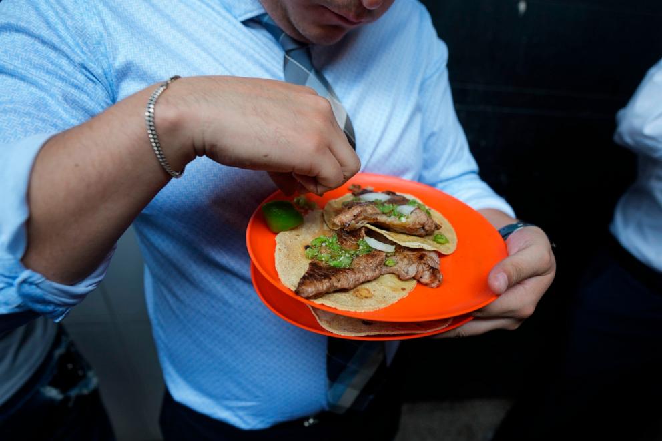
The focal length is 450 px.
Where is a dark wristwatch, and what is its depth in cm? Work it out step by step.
Location: (512, 228)
Endpoints: (498, 233), (532, 223)
Span in pixels = √((532 − 498)² + (233 − 223)²) = 35 px
True span ≈ 3.7 cm
Depth = focal length × true span / span in pixels = 450 × 3.7 / 35 = 47.6 cm
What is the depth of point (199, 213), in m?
0.427
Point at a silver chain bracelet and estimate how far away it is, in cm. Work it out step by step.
Location: (153, 128)
Endpoints: (155, 91), (168, 173)
Span in pixels = √((168 − 155)² + (173 − 91)²) = 83 px
True span ≈ 5.8 cm
Depth = focal length × true span / span in pixels = 450 × 5.8 / 83 = 31.4 cm
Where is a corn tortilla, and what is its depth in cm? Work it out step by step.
Location: (373, 326)
Endpoints: (317, 321), (446, 326)
Span in pixels = √((446 − 317)² + (326 − 321)²) = 129 px
True span ≈ 11.5 cm
Depth = focal length × true span / span in pixels = 450 × 11.5 / 129 = 40.1 cm
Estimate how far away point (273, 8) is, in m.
0.429
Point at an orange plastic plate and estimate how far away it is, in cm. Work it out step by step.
Location: (422, 297)
Endpoints: (246, 237), (500, 259)
Span in pixels = √((500 − 246)² + (259 − 237)²) = 255 px
True span ≈ 23.9 cm
Depth = focal length × true span / span in pixels = 450 × 23.9 / 255 = 42.2 cm
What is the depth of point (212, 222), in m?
0.431
